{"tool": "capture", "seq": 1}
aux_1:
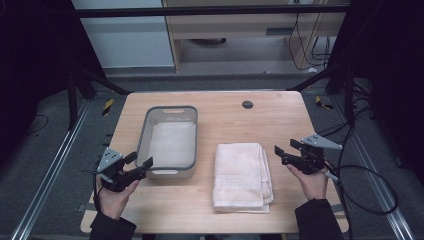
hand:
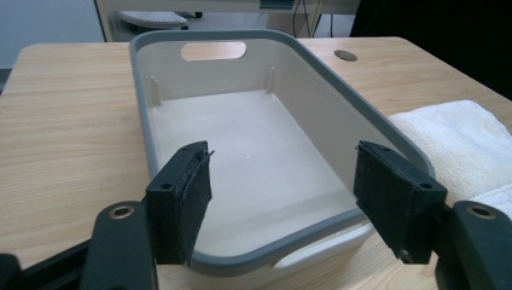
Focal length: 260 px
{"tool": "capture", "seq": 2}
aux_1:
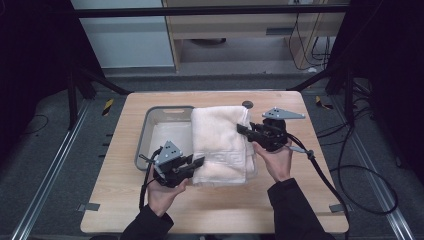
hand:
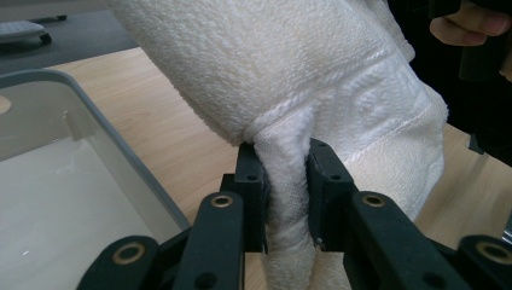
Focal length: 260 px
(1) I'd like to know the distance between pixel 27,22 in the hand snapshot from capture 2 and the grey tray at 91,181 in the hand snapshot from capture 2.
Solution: Best guess: 179.0 centimetres.
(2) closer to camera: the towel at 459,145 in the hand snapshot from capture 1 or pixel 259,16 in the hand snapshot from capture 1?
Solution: The towel at 459,145 in the hand snapshot from capture 1, it seems.
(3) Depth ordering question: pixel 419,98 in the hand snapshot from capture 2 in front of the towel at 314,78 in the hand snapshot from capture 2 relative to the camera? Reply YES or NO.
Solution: NO
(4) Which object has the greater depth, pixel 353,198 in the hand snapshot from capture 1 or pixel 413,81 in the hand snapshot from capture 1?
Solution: That would be pixel 413,81 in the hand snapshot from capture 1.
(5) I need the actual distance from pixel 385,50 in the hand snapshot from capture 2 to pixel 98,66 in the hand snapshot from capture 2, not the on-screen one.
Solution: Looks like 46.3 centimetres.
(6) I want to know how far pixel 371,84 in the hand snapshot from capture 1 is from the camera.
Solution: 46.4 centimetres from the camera.
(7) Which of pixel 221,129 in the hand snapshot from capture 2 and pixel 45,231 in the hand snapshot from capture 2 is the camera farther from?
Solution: Pixel 45,231 in the hand snapshot from capture 2 is the more distant one.
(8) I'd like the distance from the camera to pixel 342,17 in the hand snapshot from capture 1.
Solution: 170.2 centimetres.
